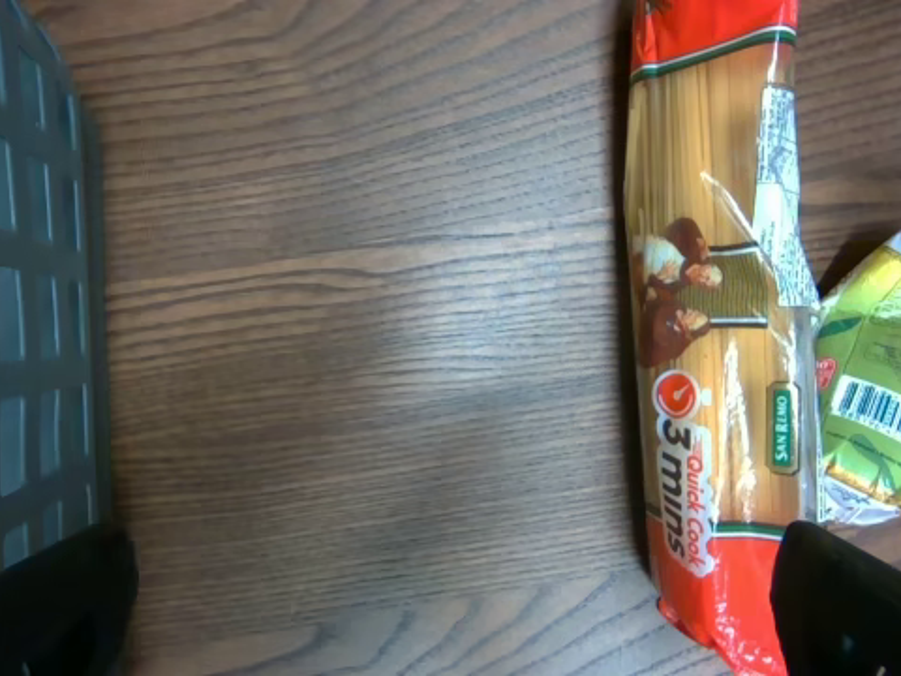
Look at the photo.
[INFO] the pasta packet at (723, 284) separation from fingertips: 17 centimeters
